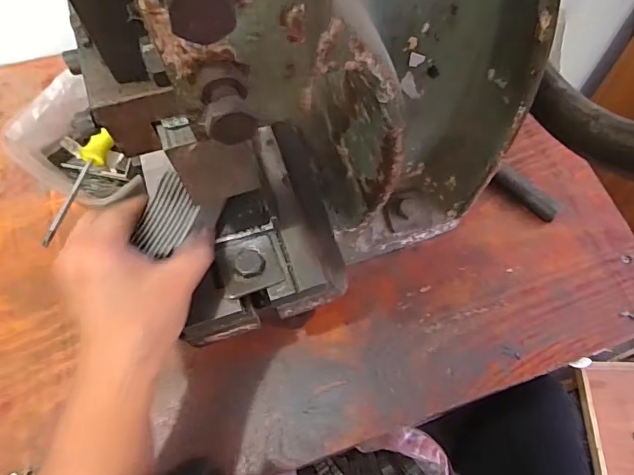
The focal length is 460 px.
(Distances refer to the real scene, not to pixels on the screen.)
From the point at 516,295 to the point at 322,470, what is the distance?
0.544 metres

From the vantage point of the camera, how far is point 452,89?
35.4cm

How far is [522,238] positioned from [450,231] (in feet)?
0.252

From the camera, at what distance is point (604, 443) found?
81.8 cm

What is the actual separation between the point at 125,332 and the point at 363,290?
218 mm

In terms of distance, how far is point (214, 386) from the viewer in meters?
0.387

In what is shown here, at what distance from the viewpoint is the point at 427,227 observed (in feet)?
1.368

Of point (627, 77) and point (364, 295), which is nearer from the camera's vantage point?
point (364, 295)

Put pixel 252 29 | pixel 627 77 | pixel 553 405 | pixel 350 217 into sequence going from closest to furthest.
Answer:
pixel 252 29
pixel 350 217
pixel 553 405
pixel 627 77

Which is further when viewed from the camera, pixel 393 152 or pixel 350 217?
pixel 350 217

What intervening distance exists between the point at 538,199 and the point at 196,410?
1.227 feet

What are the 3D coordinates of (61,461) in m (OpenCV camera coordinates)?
(-0.132, 0.119, 0.249)

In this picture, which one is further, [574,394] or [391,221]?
[574,394]

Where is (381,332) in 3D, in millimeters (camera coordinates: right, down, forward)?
(60, 86, 399)

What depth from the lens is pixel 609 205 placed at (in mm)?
447

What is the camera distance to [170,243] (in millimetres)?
303

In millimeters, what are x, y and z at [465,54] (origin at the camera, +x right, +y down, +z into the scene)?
(108, -130, 324)

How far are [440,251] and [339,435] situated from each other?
0.641ft

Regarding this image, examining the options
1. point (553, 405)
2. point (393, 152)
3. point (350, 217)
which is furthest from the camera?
point (553, 405)

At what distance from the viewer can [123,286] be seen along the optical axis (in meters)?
0.265

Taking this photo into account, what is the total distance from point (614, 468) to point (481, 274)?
699mm

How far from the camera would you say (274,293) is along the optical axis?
12.53 inches

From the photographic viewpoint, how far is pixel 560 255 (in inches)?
16.83
